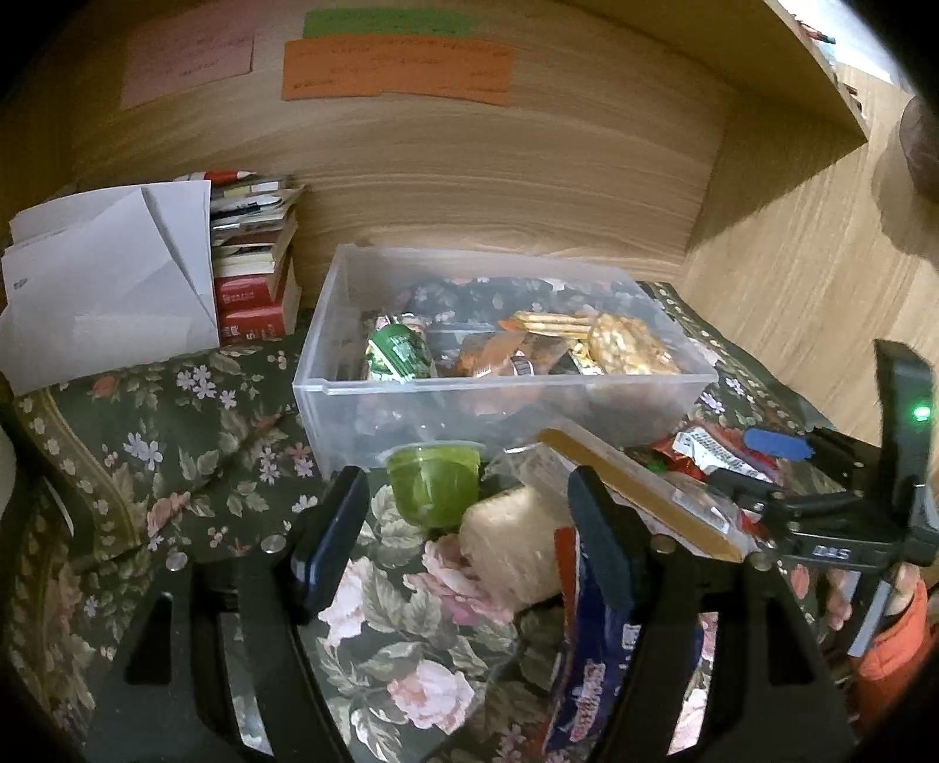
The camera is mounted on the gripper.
Prompt: Would a 7 centimetres slot accommodate the green jelly cup widthwise?
Response: Yes.

Prompt: How far back from the lens is the green jelly cup?
Response: The estimated depth of the green jelly cup from the camera is 17 centimetres.

